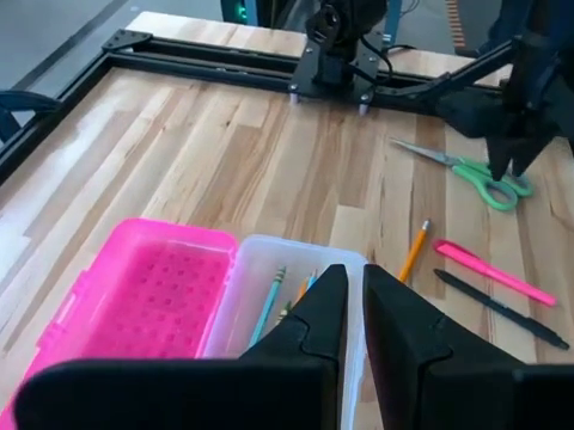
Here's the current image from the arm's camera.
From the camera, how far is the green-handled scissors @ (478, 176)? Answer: 50.1 centimeters.
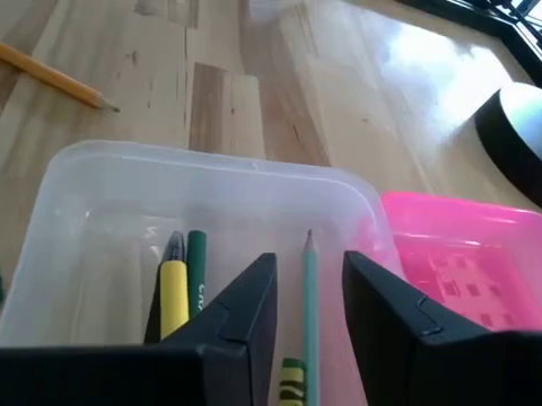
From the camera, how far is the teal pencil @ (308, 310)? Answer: 15.1 centimeters.
